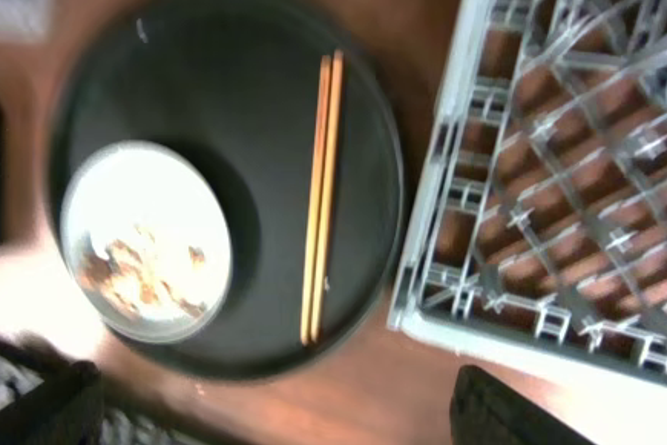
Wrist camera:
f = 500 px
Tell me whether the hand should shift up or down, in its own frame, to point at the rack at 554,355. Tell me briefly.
Move down.
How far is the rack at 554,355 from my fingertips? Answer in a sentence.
The Euclidean distance from the gripper fingertips to the rack at 554,355 is 33.5 centimeters.
